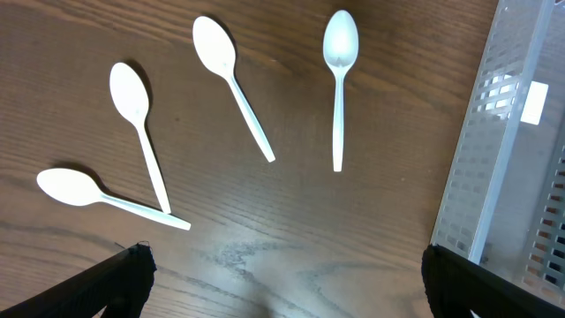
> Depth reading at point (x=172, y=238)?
32.1 centimeters
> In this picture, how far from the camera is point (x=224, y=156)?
31.7 centimeters
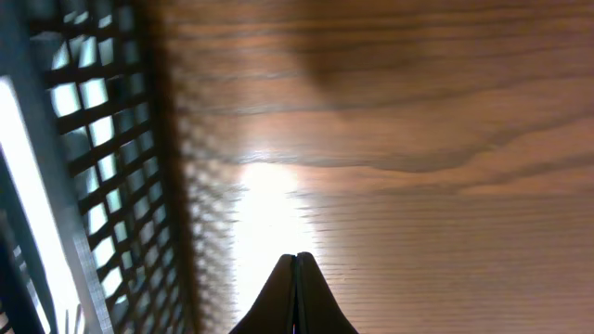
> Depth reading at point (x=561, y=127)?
14.9 centimeters
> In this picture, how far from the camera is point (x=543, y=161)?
15.6 centimeters
